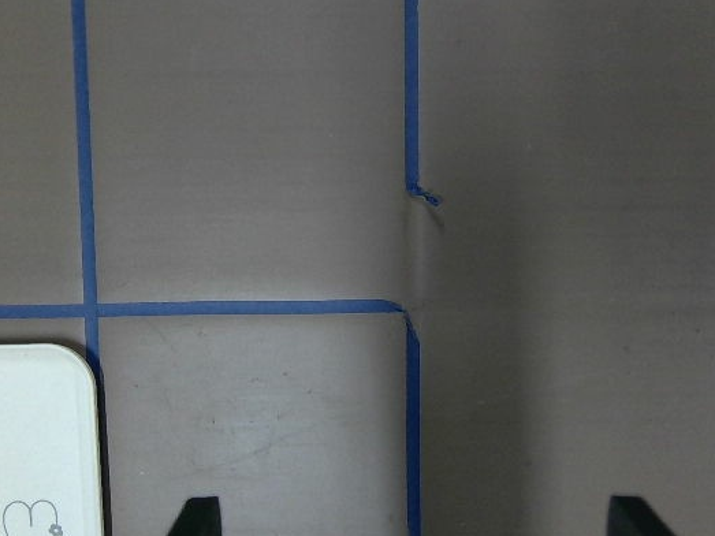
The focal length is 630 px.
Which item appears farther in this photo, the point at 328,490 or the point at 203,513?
the point at 328,490

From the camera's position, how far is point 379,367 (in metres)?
0.474

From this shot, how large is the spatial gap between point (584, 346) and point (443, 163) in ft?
0.567

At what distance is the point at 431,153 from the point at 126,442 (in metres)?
0.315

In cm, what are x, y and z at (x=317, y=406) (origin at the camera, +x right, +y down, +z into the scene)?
(-3.0, 10.5, 47.7)

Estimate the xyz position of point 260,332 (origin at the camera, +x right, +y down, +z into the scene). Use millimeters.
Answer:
(-72, 49, 475)

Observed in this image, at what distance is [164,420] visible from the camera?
0.480 m

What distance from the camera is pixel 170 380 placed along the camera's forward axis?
1.568 feet

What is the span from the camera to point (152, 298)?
475mm

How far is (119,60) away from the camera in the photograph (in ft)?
1.531

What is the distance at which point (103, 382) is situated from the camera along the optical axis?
479mm

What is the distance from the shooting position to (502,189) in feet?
1.527

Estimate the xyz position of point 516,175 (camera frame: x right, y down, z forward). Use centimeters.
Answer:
(11.6, -6.8, 46.5)

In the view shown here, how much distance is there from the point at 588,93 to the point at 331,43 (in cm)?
19.0

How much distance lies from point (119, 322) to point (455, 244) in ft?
0.843

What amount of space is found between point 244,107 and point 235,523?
0.312 m

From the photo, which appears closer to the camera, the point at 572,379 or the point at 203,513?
the point at 203,513

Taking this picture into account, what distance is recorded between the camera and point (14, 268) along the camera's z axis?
18.74 inches

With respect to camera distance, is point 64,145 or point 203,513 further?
point 64,145

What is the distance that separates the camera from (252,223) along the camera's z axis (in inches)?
18.53

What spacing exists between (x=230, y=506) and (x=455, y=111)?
0.341m
